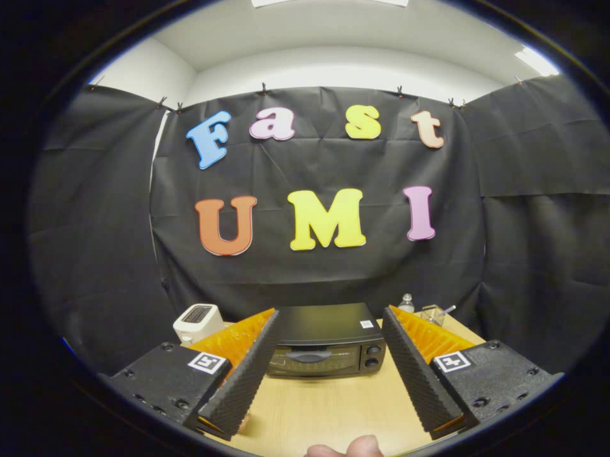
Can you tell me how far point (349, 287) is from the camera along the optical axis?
93.5cm

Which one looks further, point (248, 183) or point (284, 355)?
point (248, 183)

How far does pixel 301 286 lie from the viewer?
0.942m

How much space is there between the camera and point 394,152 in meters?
0.959

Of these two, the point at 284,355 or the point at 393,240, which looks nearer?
the point at 284,355

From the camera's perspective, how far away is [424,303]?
35.39 inches

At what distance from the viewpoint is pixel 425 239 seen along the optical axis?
91.9cm

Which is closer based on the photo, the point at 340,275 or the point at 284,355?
the point at 284,355

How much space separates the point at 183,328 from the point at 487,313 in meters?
1.479

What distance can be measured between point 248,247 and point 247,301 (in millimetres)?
307

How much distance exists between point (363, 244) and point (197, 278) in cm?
86.8

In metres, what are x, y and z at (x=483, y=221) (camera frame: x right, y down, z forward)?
(1.024, -0.056, 0.846)

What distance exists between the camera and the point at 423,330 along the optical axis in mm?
90

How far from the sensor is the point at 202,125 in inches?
37.36

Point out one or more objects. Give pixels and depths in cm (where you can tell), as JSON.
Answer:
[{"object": "wooden worktop", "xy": [327, 406]}, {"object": "toaster oven", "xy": [325, 343], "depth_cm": 42.9}]

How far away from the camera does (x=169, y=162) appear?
3.033ft

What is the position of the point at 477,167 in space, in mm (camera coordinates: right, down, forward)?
(1030, -443, 858)

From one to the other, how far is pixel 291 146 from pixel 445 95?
1.251m
